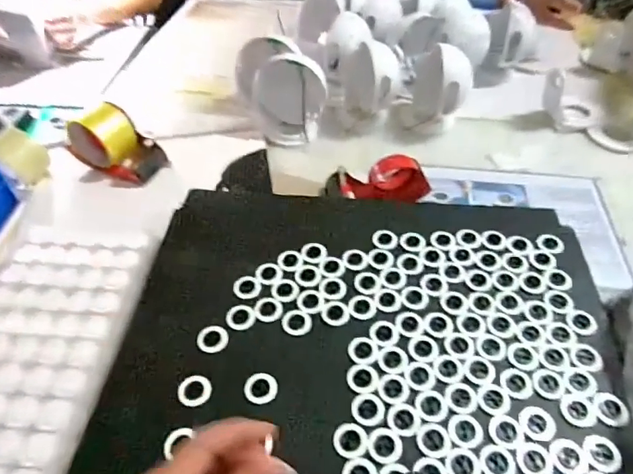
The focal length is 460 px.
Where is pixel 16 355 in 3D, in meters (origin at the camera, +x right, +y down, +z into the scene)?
(-0.299, 0.118, 0.463)

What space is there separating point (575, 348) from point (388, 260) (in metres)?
0.20

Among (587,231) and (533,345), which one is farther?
(587,231)

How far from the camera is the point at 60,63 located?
104.0 cm

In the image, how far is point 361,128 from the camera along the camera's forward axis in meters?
0.81

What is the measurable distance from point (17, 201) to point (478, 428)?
68.9 cm

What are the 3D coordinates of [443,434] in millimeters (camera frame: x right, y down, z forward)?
(110, 171, 401)

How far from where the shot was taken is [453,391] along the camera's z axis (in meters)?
0.43

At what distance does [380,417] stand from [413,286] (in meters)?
0.15

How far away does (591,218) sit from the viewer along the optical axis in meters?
0.66

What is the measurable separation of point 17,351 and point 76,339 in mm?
55

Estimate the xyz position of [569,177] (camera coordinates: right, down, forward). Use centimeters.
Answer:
(38.8, -9.1, 71.3)

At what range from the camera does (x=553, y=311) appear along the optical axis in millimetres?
482

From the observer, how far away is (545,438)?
0.40 m

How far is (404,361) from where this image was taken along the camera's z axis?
0.45m

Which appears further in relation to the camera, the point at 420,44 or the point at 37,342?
the point at 420,44

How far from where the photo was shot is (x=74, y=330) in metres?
0.48

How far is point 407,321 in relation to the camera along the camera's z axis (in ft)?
1.56

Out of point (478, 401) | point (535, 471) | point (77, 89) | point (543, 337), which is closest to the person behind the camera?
point (535, 471)

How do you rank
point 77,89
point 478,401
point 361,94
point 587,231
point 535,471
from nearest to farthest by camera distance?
point 535,471 → point 478,401 → point 587,231 → point 361,94 → point 77,89

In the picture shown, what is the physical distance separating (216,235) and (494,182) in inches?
17.18

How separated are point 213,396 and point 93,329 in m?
0.15
